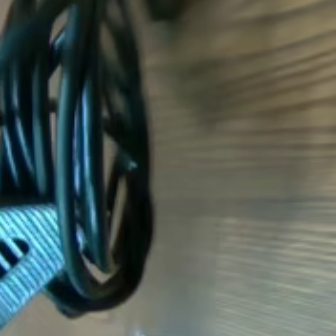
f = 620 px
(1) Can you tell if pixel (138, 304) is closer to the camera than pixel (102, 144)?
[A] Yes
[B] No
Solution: [B]
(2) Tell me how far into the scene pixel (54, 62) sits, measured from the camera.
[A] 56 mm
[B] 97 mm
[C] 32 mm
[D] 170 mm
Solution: [D]
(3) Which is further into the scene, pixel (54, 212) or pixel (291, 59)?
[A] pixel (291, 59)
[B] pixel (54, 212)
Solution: [A]
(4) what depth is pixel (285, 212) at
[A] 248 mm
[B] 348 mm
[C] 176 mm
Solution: [A]
